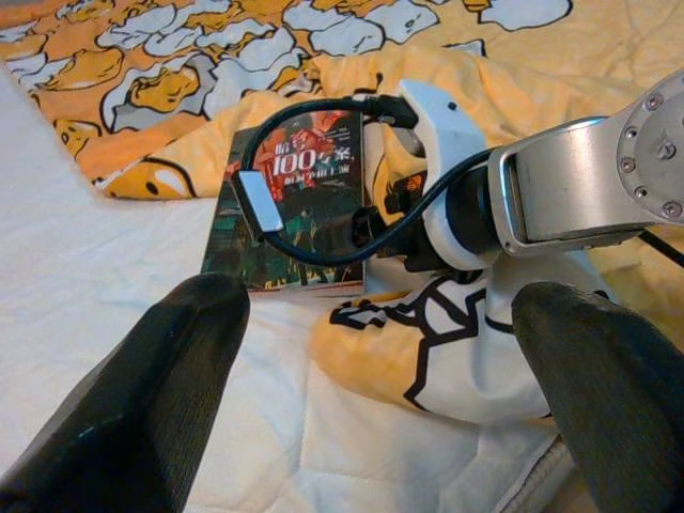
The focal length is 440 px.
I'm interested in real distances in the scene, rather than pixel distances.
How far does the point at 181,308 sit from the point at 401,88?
0.711 feet

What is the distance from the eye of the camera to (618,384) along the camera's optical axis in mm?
67

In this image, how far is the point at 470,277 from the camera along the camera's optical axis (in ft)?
0.847

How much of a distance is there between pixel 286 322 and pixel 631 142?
24.5 centimetres

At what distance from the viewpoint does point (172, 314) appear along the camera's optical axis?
0.073 m

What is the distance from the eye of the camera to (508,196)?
8.00 inches

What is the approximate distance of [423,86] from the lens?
10.21 inches

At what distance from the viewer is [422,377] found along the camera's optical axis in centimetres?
24.7

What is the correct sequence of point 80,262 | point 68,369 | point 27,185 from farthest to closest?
point 27,185
point 80,262
point 68,369

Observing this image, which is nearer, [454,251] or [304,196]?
[454,251]

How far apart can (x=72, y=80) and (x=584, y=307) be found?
817 millimetres

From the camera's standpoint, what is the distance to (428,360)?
0.246m

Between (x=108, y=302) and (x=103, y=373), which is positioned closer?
(x=103, y=373)

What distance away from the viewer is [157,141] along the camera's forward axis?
1.676 feet

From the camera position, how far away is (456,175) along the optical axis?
0.229m

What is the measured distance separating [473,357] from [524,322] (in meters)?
0.151

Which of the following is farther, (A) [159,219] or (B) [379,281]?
(A) [159,219]

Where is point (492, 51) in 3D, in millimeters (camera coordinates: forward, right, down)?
(530, 181, -253)

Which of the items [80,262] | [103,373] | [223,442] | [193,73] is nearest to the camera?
[103,373]

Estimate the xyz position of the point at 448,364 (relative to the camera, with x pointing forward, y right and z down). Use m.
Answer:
(0.244, 0.058, 0.060)

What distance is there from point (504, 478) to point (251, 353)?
0.195 meters

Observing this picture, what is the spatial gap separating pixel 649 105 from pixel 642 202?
3.5cm

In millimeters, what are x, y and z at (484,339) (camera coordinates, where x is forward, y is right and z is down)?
(244, 79, 46)
